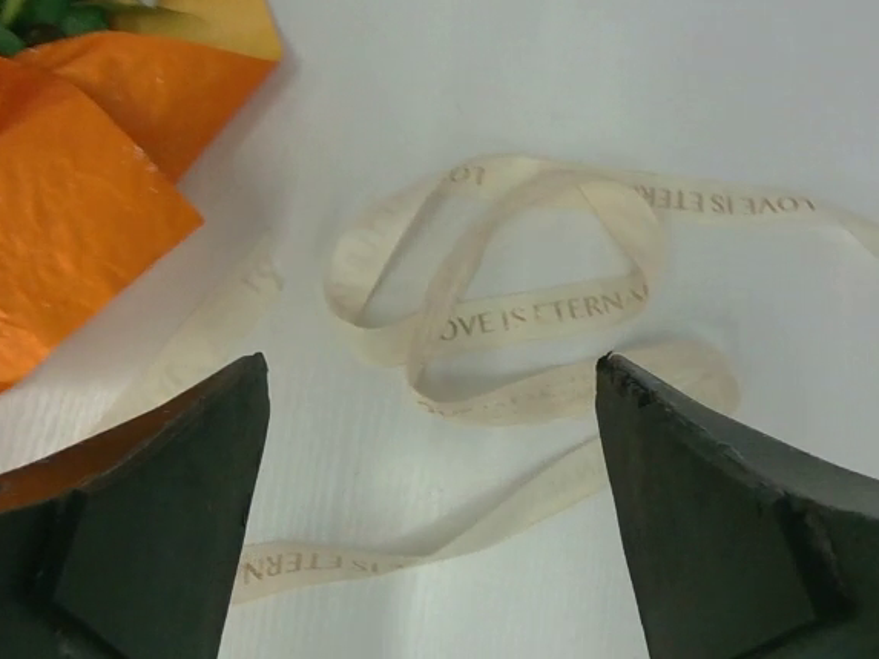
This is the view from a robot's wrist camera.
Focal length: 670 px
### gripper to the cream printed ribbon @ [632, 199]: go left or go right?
right

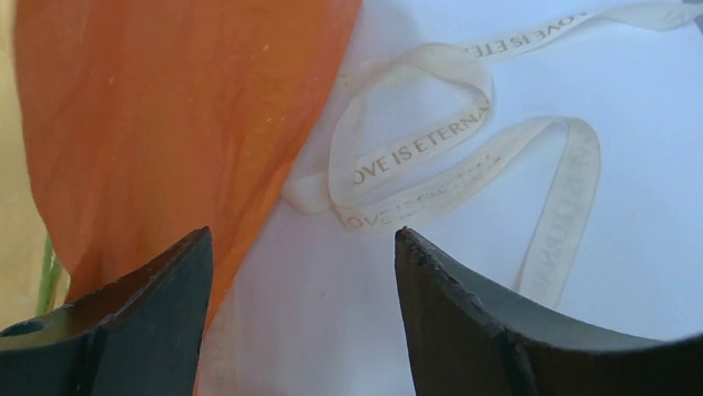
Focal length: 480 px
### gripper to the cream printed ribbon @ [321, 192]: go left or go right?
right

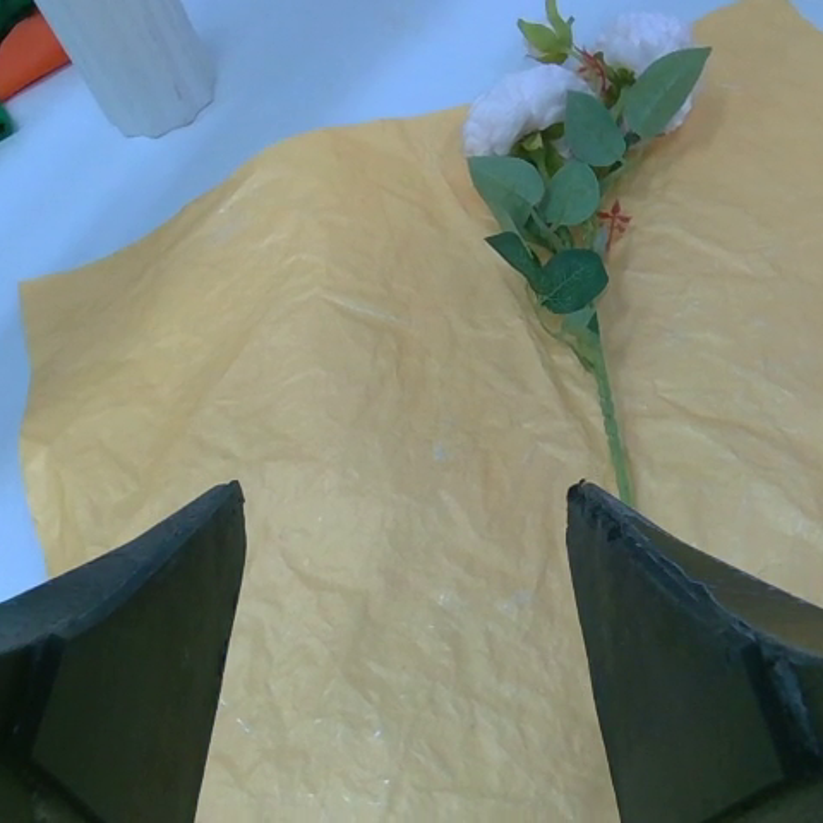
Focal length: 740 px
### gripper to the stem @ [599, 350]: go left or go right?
right

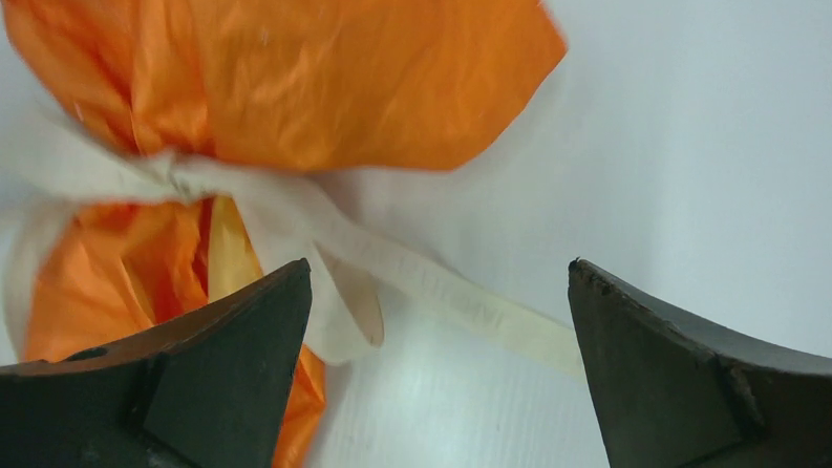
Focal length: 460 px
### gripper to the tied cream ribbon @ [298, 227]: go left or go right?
left

